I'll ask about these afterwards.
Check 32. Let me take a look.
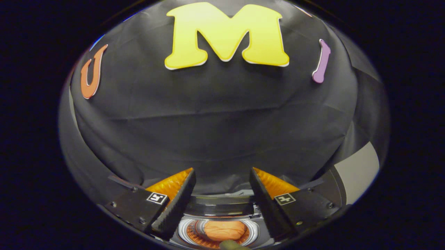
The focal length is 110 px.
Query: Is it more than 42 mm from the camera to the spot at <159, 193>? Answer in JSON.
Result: {"result": true}
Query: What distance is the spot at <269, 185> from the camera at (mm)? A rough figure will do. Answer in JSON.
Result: {"result_mm": 103}
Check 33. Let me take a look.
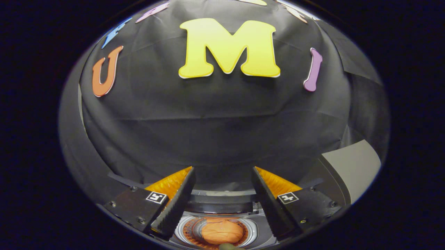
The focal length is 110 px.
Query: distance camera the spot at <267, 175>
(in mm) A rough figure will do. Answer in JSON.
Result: {"result_mm": 126}
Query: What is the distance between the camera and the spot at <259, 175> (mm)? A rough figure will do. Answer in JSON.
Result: {"result_mm": 125}
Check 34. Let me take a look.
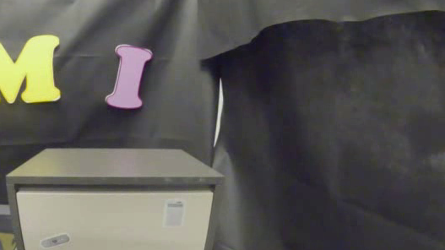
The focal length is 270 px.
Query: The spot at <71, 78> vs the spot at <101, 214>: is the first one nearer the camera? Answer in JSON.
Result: {"result": false}
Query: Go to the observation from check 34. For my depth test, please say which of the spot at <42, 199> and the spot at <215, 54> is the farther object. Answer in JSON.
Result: {"result": "spot at <215, 54>"}
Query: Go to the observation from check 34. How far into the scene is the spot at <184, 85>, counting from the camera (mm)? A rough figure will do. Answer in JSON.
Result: {"result_mm": 889}
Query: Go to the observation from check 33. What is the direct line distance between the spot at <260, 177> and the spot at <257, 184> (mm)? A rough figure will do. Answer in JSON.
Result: {"result_mm": 12}
